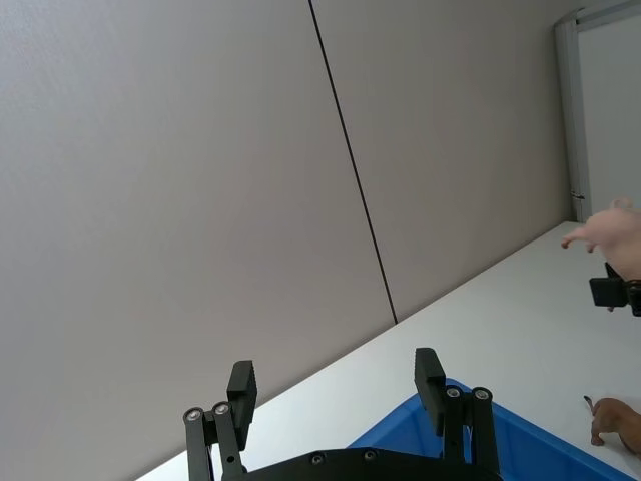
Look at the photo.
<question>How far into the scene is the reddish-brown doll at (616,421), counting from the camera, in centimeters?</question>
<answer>The camera is 32.4 centimeters from the reddish-brown doll at (616,421).</answer>
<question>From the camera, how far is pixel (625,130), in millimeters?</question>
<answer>Roughly 624 millimeters from the viewpoint.</answer>
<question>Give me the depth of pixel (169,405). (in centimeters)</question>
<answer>I'd say 47.6 centimeters.</answer>
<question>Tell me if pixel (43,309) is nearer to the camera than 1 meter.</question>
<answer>Yes</answer>
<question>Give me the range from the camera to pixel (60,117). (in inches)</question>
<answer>It's about 15.1 inches away.</answer>
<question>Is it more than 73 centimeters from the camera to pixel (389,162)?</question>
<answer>No</answer>
